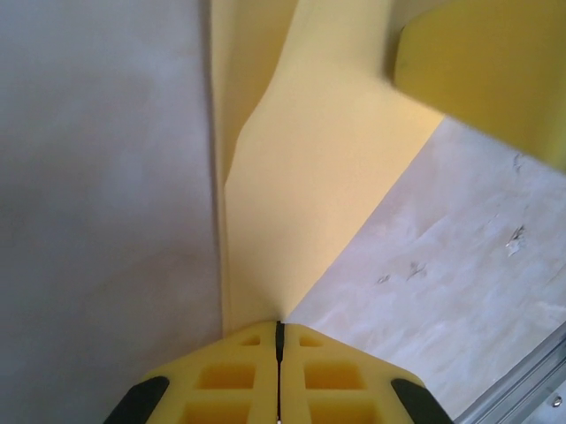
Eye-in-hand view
What's the distance to the spot at 435,200 from the camera position?
~10.9 cm
What's the length of the vector from the spot at 419,332 to the spot at 297,322?
~6.3 cm
Does the spot at 419,332 appear closer to the camera than the spot at 297,322 in this picture? True or false?
false
What's the distance from my viewpoint to the spot at 213,87?
~6.4 cm
